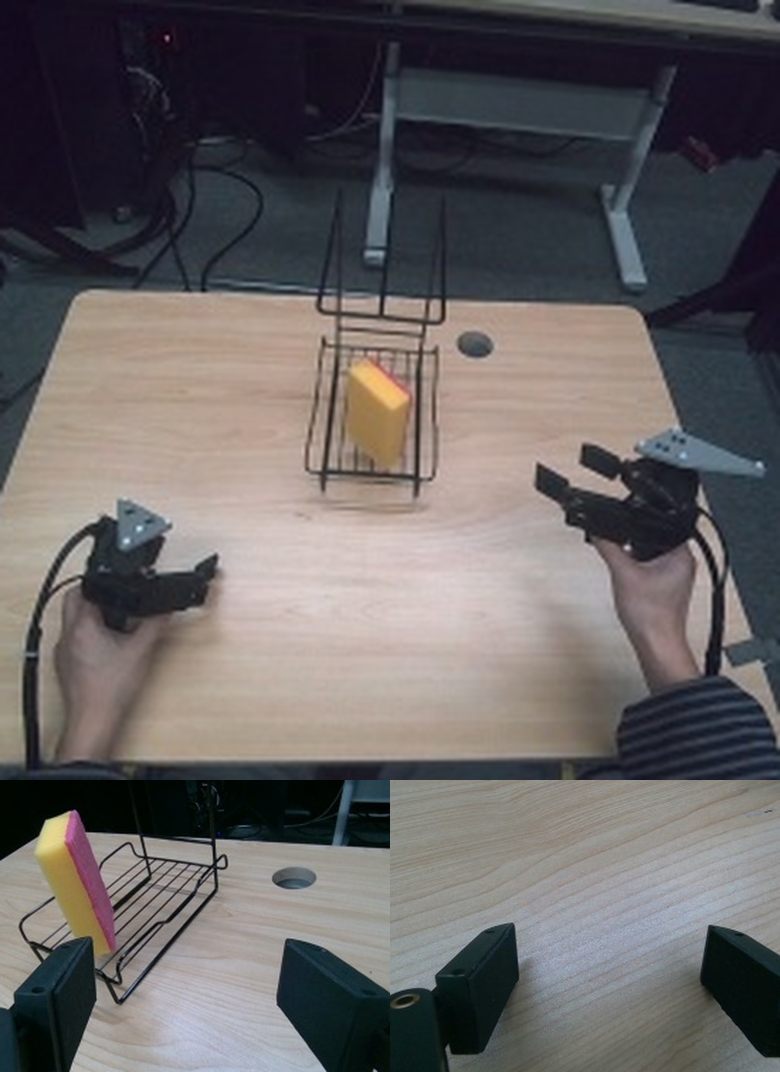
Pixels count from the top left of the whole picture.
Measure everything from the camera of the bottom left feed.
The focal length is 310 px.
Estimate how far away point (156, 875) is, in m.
0.44
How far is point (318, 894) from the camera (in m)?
0.34
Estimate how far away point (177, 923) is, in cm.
35.2
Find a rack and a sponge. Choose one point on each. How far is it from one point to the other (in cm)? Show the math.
Rack: pixel (168, 885), depth ≈ 41.4 cm
Sponge: pixel (76, 885), depth ≈ 23.4 cm
Gap in the image plane ≈ 8.2 cm
Depth gap = 41.4 - 23.4 = 18.0 cm
Total distance = sqrt(gap in the image plane^2 + depth gap^2) = sqrt(8.2^2 + 18.0^2) = 19.8 cm
